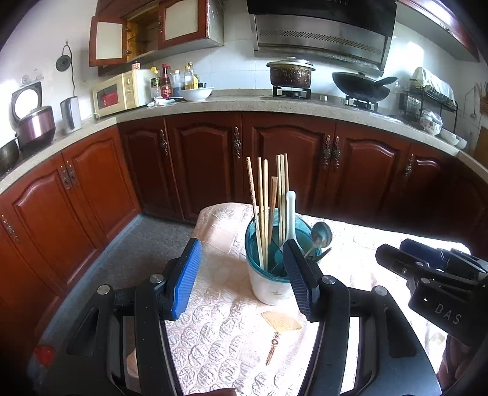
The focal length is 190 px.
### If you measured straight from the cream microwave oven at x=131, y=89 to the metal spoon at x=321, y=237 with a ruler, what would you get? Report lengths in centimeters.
136.9

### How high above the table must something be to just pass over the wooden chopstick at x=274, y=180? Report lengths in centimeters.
18.9

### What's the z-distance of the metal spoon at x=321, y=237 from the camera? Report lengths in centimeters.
25.7

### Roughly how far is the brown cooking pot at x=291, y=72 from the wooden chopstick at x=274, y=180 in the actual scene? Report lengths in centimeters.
73.5

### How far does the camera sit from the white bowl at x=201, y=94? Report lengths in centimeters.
83.4

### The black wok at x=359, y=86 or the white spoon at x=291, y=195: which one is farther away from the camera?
black wok

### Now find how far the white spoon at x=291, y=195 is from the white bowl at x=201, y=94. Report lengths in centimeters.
81.0

